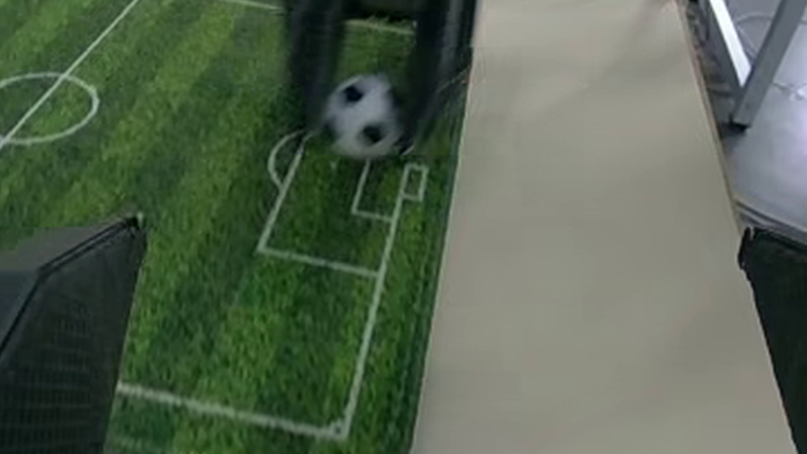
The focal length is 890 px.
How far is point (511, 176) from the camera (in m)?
0.258
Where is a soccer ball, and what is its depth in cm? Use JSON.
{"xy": [360, 117], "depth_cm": 23.2}
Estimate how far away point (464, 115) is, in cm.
27.9
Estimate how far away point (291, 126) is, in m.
0.257
